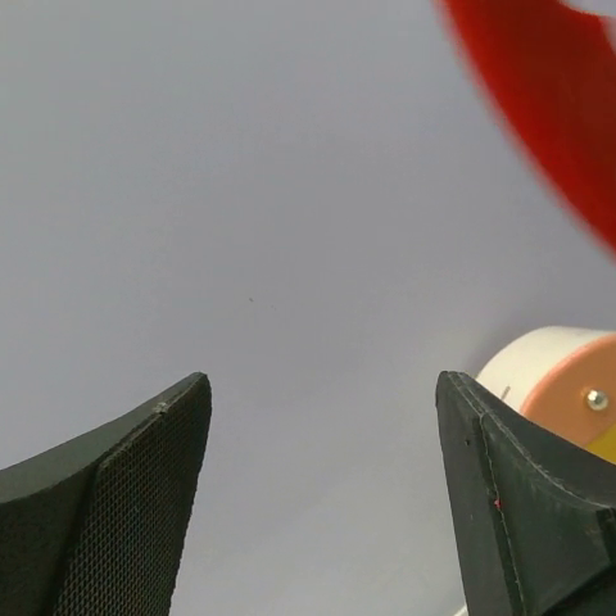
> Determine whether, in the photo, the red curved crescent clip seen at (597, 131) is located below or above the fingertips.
above
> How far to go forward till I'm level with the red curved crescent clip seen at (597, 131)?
0.7 centimeters
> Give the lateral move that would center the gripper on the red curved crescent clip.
5.1 centimeters right
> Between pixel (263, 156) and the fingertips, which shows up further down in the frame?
the fingertips
